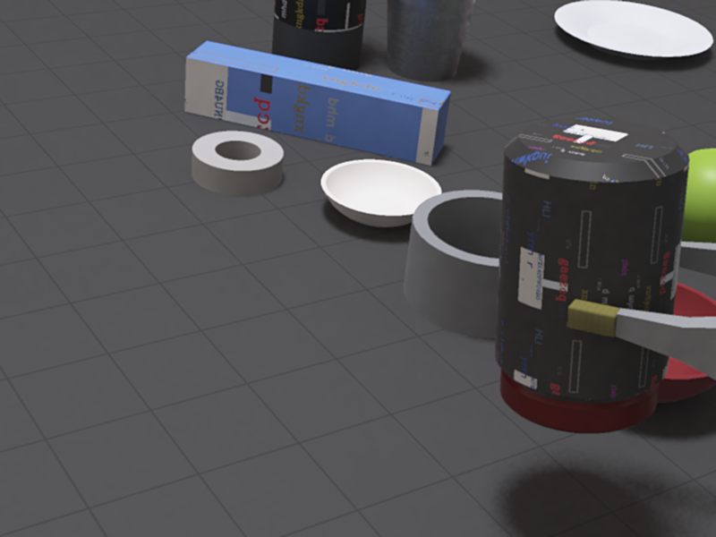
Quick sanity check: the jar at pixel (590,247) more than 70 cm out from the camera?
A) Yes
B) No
B)
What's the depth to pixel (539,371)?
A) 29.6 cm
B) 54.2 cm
B)
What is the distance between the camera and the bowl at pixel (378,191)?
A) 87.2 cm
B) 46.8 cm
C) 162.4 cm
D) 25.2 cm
A)
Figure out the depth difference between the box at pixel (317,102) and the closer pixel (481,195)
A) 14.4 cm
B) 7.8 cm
A)
